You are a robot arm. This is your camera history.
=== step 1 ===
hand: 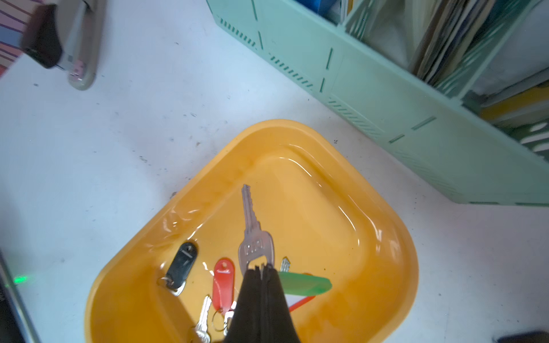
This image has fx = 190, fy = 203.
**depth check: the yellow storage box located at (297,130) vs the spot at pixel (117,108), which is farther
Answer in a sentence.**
Out of the yellow storage box located at (297,130) and the spot at pixel (117,108), the one further from the camera is the spot at pixel (117,108).

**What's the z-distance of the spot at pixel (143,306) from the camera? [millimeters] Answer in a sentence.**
The scene depth at the spot at pixel (143,306) is 204 mm.

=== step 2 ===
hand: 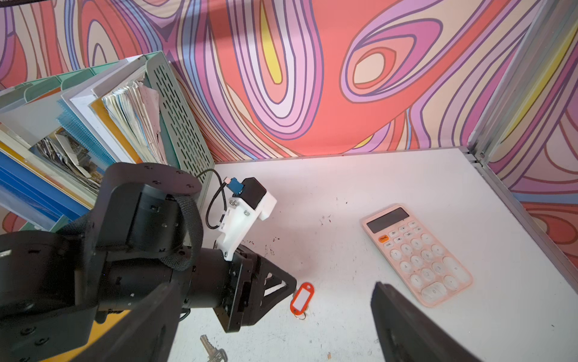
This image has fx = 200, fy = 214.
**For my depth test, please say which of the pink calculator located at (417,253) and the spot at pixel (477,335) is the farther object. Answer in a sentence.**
Between the pink calculator located at (417,253) and the spot at pixel (477,335), the more distant from the lens is the pink calculator located at (417,253).

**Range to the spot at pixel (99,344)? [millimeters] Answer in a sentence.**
Relative to the camera, the spot at pixel (99,344) sits at a depth of 61 mm.

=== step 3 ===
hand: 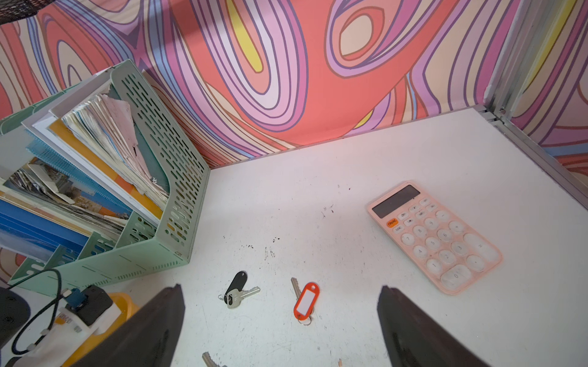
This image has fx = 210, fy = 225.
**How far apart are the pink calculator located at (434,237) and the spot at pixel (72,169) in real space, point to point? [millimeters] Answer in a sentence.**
The direct distance between the pink calculator located at (434,237) and the spot at pixel (72,169) works out to 581 mm.

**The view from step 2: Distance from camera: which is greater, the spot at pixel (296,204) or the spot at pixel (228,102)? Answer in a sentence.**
Of the pair the spot at pixel (296,204) and the spot at pixel (228,102), the one farther out is the spot at pixel (228,102).

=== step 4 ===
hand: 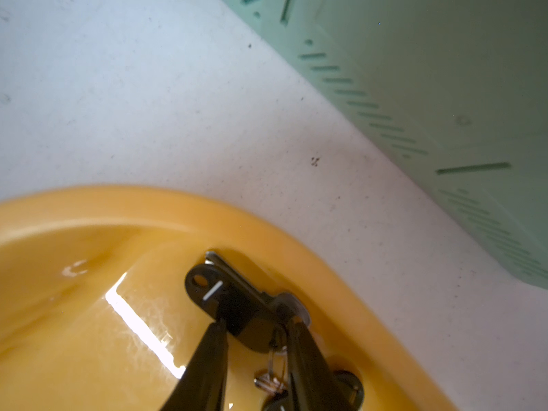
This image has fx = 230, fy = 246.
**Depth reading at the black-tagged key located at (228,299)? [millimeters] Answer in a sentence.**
The scene depth at the black-tagged key located at (228,299) is 93 mm.

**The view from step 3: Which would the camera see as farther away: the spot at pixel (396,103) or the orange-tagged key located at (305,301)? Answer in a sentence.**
Checking the spot at pixel (396,103) against the orange-tagged key located at (305,301), the farther from the camera turns out to be the spot at pixel (396,103).

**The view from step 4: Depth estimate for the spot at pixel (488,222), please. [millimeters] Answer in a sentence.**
The camera sees the spot at pixel (488,222) at a depth of 105 mm.

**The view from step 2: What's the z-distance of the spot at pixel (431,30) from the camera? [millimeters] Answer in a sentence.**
The depth of the spot at pixel (431,30) is 375 mm.

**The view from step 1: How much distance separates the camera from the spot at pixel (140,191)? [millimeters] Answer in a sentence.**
The picture puts the spot at pixel (140,191) at a depth of 238 mm.

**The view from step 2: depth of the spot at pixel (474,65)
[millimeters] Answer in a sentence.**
In camera coordinates, the spot at pixel (474,65) has a depth of 399 mm.

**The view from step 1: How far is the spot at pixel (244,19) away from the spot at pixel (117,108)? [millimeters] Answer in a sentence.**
The estimated distance from the spot at pixel (117,108) to the spot at pixel (244,19) is 197 mm.

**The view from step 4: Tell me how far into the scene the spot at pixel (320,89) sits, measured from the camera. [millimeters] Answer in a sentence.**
Relative to the camera, the spot at pixel (320,89) sits at a depth of 102 mm.

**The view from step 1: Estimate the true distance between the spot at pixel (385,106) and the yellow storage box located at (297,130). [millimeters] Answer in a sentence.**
The distance separating the spot at pixel (385,106) and the yellow storage box located at (297,130) is roughly 75 mm.

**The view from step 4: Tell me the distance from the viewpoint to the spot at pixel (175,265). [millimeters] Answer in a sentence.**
The estimated depth of the spot at pixel (175,265) from the camera is 94 mm.

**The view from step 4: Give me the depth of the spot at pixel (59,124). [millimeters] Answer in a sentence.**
From the lens, the spot at pixel (59,124) is about 86 mm away.

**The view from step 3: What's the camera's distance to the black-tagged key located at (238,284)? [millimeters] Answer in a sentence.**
The black-tagged key located at (238,284) lies at roughly 333 mm from the camera.

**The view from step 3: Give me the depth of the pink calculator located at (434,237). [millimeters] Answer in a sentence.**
The pink calculator located at (434,237) is at a depth of 280 mm.

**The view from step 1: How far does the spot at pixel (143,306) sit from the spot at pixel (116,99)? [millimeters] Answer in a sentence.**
Measured point to point, the spot at pixel (116,99) and the spot at pixel (143,306) are 244 mm apart.

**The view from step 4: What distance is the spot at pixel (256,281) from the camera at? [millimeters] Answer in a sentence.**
The z-distance from the camera to the spot at pixel (256,281) is 99 mm.

